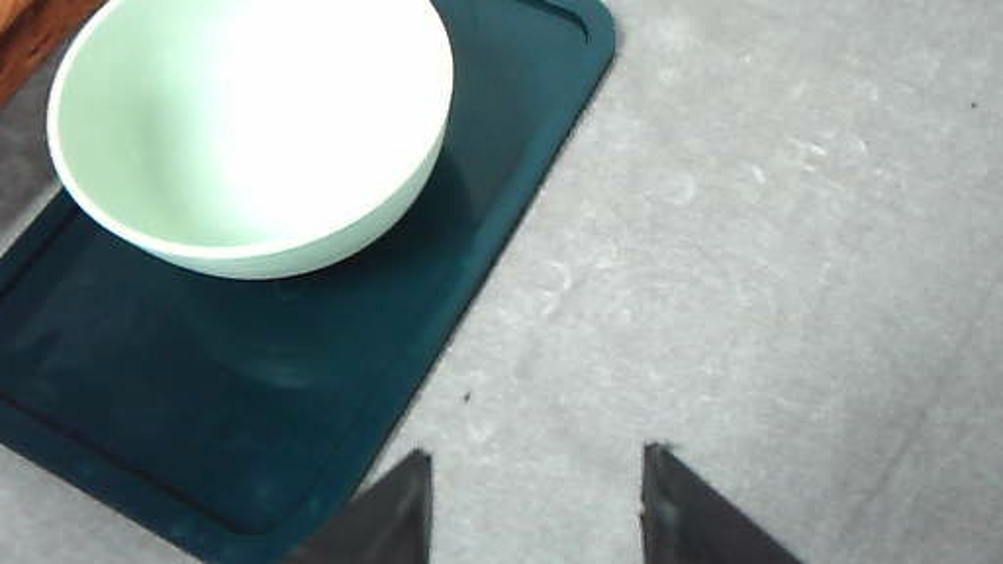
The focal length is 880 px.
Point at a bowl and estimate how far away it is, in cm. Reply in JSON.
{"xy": [249, 104], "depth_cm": 35.1}
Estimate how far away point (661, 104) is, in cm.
36.8
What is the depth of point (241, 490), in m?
0.295
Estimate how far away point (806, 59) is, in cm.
37.8
